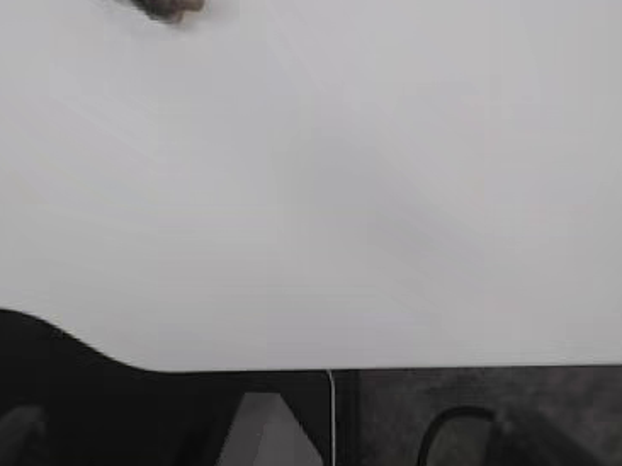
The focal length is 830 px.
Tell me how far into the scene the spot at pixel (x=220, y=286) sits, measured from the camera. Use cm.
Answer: Approximately 28.2 cm.
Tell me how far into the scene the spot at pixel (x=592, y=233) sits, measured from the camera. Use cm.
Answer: Approximately 27.4 cm.
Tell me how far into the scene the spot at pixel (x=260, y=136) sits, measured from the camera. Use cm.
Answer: Approximately 27.7 cm.
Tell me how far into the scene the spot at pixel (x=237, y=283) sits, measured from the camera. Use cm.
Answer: Approximately 28.2 cm.
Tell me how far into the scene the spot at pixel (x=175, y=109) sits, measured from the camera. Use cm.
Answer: Approximately 27.8 cm.
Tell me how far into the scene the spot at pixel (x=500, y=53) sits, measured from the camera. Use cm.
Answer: Approximately 27.1 cm.
